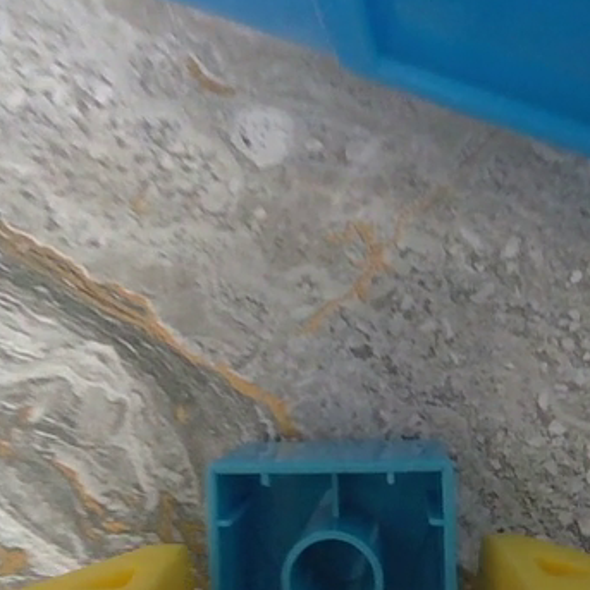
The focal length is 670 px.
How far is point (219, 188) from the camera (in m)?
0.112
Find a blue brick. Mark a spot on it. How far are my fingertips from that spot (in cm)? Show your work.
Where the fingertips would meet: pixel (335, 569), depth ≈ 9.3 cm
Blue brick: pixel (331, 530), depth ≈ 8.3 cm
Forward = object depth - fingertip depth = 8.3 - 9.3 = -1.0 cm
Right of the fingertips ≈ -0.1 cm
Down from the fingertips ≈ -0.9 cm
Straight-line distance = √(forward² + right² + down²) = √((-1.0)² + (-0.1)² + (-0.9)²) = 1.3 cm
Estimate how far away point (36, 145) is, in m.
0.116
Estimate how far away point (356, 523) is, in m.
0.088
